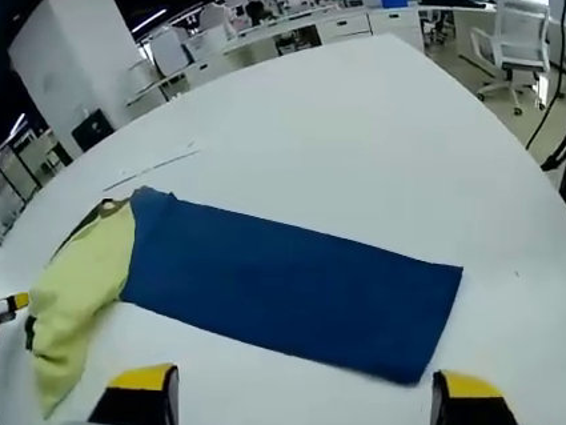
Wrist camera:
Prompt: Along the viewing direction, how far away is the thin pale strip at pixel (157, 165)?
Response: Looking through the camera, the thin pale strip at pixel (157, 165) is about 49.6 cm away.

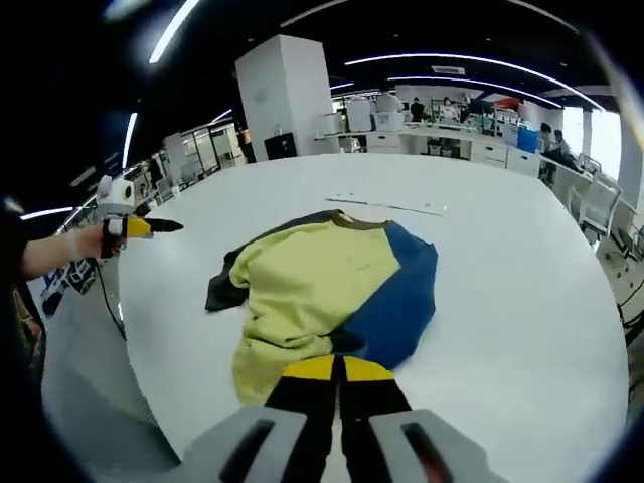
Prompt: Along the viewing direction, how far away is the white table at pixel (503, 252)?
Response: Looking through the camera, the white table at pixel (503, 252) is about 27.7 cm away.

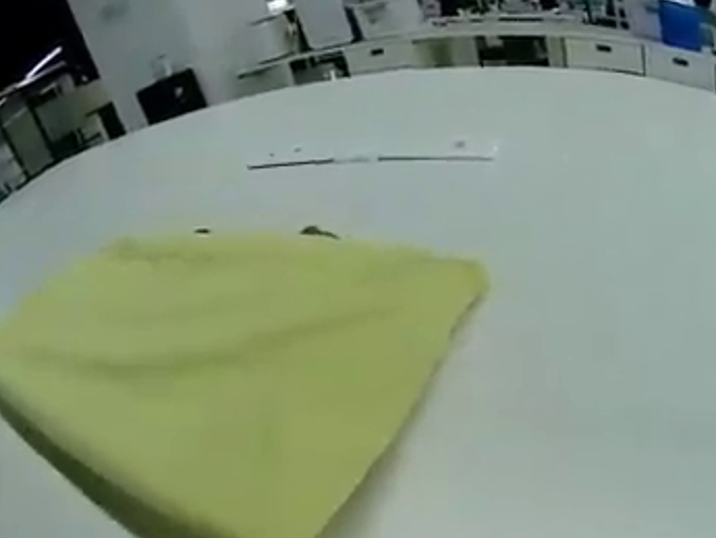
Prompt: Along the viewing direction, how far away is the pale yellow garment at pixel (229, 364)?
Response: Looking through the camera, the pale yellow garment at pixel (229, 364) is about 19.4 cm away.

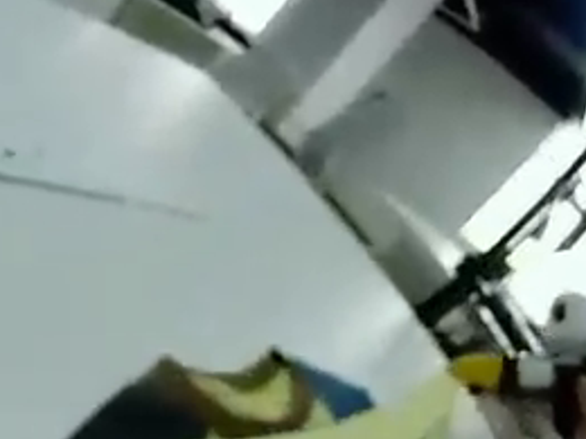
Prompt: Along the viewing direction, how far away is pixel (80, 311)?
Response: Looking through the camera, pixel (80, 311) is about 23.2 cm away.

